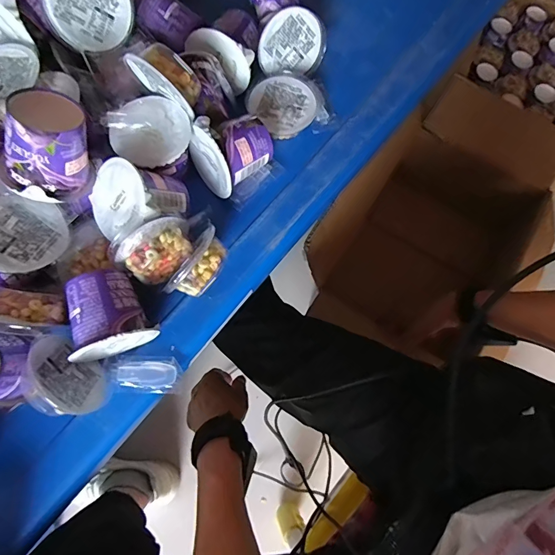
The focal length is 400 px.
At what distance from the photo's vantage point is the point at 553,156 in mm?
778

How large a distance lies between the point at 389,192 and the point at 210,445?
2.228ft

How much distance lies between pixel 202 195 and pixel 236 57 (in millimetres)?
135

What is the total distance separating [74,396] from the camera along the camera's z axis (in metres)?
0.314

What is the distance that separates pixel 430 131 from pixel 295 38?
0.476m

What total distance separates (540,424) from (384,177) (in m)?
0.621

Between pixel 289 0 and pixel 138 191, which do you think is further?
pixel 289 0

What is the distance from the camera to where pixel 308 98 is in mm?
412

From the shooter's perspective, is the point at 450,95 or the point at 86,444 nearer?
the point at 86,444

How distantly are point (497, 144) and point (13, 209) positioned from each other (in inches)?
31.67

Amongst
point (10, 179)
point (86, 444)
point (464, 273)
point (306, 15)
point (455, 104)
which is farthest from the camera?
point (464, 273)

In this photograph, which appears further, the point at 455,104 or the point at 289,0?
the point at 455,104

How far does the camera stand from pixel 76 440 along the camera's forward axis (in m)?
0.341

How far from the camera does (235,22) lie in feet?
1.288

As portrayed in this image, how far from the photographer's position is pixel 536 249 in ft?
2.650

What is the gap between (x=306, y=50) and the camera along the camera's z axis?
0.425 m

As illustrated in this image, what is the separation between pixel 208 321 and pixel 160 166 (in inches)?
5.74

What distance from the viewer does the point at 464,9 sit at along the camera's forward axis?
1.630 ft

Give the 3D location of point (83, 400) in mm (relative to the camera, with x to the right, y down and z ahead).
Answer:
(-154, 98, 319)

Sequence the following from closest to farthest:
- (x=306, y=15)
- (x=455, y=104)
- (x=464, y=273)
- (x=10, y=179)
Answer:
1. (x=10, y=179)
2. (x=306, y=15)
3. (x=455, y=104)
4. (x=464, y=273)

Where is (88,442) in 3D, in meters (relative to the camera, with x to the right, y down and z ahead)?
(-0.163, 0.142, 0.346)

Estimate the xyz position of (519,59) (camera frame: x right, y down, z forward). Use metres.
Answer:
(0.525, -0.473, 0.869)

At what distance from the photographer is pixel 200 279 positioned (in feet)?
1.121
